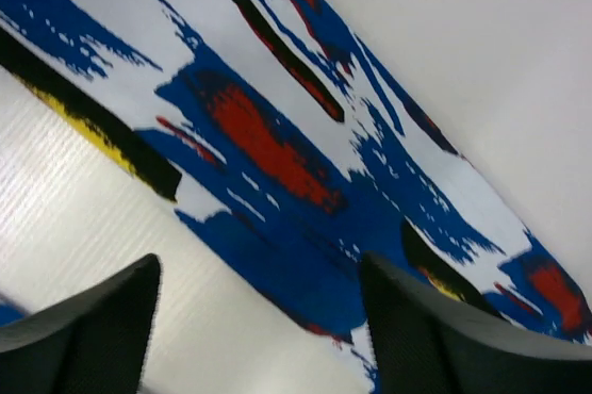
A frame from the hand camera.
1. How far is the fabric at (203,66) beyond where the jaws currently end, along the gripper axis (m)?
About 0.136m, forward only.
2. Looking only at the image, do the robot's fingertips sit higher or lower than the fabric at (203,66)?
The robot's fingertips are lower in the image.
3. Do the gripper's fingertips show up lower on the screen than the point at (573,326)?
No.
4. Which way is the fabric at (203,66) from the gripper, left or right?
Looks like left.
